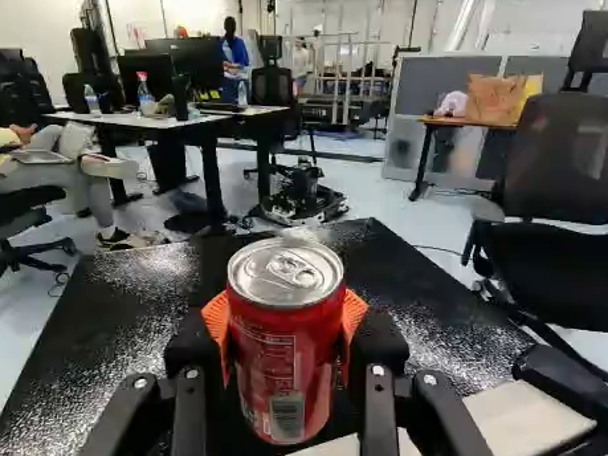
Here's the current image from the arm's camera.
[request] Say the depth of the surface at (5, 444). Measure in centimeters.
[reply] The surface at (5, 444) sits about 19.2 centimeters away.
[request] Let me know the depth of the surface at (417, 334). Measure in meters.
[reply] Close to 0.311 meters.
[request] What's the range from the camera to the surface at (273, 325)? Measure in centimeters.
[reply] Estimated at 13.0 centimeters.
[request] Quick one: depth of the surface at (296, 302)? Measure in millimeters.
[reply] Around 128 millimeters.
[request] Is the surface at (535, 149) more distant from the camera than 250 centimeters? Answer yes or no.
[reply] no
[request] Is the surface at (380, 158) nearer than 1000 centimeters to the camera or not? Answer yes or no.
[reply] yes
